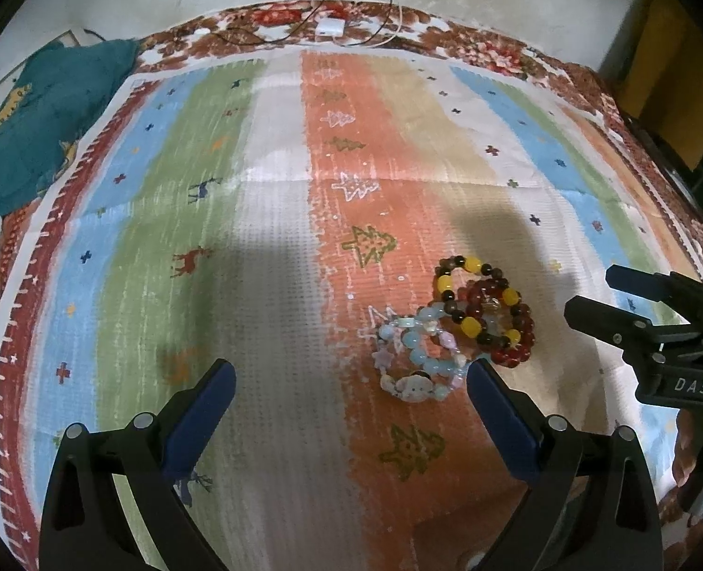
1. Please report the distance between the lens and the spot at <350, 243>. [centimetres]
22.2 cm
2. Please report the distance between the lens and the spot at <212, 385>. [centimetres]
8.7 cm
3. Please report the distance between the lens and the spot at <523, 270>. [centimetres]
23.0 cm
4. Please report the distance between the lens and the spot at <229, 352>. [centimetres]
17.1 cm
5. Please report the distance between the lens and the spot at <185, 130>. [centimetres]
28.5 cm
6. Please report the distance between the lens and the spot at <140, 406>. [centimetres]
14.2 cm
